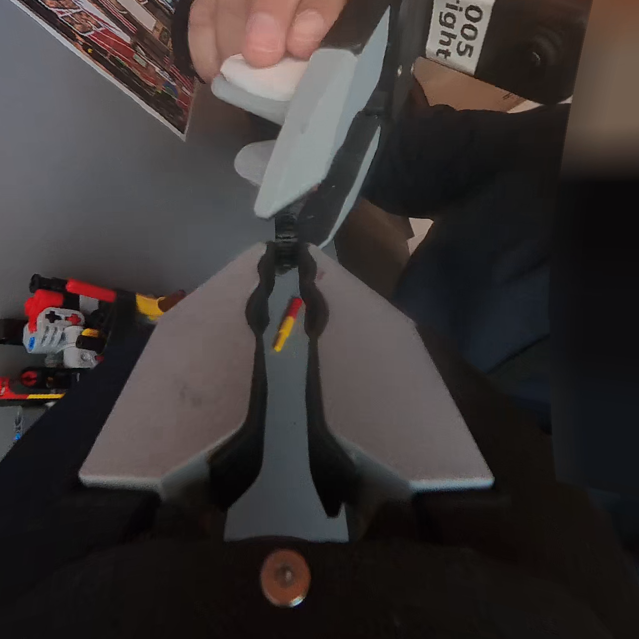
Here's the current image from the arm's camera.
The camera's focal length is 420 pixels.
Prompt: Verify: the spot at pixel (98, 52) has smaller depth from the camera than the spot at pixel (498, 296). Yes or no?
Response: yes

Prompt: how far is it the spot at pixel (498, 296) to the spot at pixel (98, 52)
I need it in mm. Answer in a sentence.
Response: That's roughly 316 mm.

Prompt: Guess how far the spot at pixel (48, 1) is from the lens. I need it in mm. Tell me briefly.
Response: Maybe 223 mm.

Prompt: What distance separates the spot at pixel (494, 494) from the camera (mm)? Tell me briefly.
Response: Estimated at 67 mm.

Prompt: Which one is less deep in the scene, the spot at pixel (163, 140) or the spot at pixel (323, 212)? Tell me briefly.
Response: Looks like the spot at pixel (323, 212).

Prompt: Depth of the spot at pixel (307, 275) from the viewer (mm)? Answer in a sentence.
Response: It's 117 mm away.

